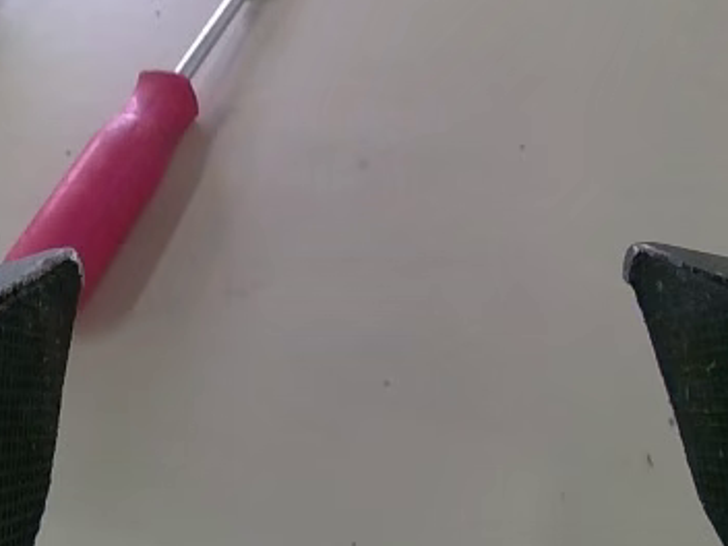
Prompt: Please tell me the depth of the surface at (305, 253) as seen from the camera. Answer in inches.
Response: approximately 8.4 in

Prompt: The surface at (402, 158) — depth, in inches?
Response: approximately 9.1 in

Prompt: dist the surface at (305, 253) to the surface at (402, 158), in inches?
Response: approximately 1.6 in

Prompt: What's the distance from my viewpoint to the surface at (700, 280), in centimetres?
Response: approximately 9.0 cm

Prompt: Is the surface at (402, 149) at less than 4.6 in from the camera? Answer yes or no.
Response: no

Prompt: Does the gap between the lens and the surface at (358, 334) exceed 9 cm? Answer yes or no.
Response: yes

